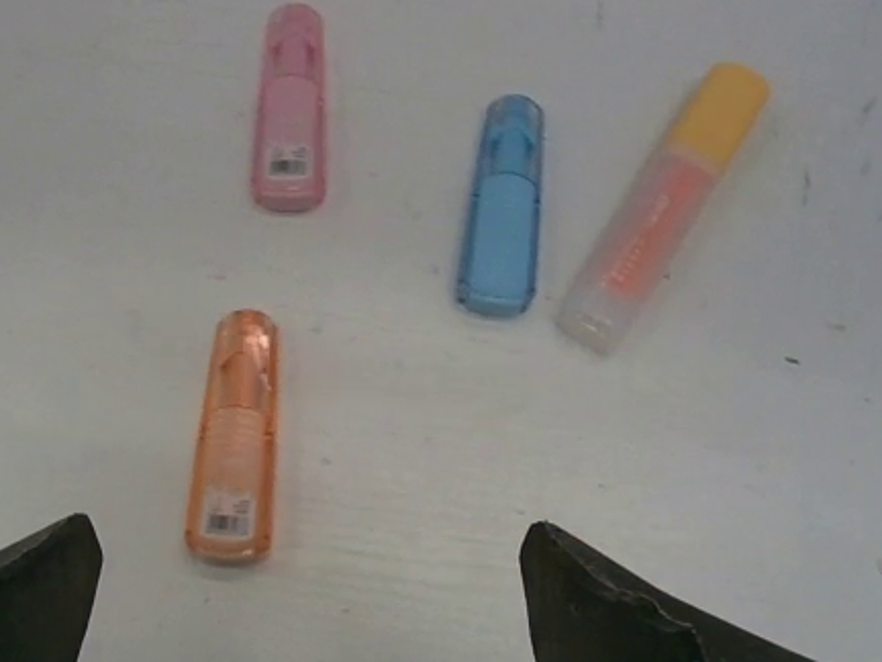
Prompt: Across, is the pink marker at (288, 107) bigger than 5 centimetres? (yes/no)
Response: No.

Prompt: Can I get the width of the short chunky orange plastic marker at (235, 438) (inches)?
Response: 1 inch, roughly.

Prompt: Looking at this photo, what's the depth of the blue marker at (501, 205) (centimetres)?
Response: Roughly 28 centimetres.

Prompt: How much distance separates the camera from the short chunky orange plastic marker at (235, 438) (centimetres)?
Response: 26 centimetres from the camera.

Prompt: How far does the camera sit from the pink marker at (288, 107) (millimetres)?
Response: Maybe 290 millimetres.

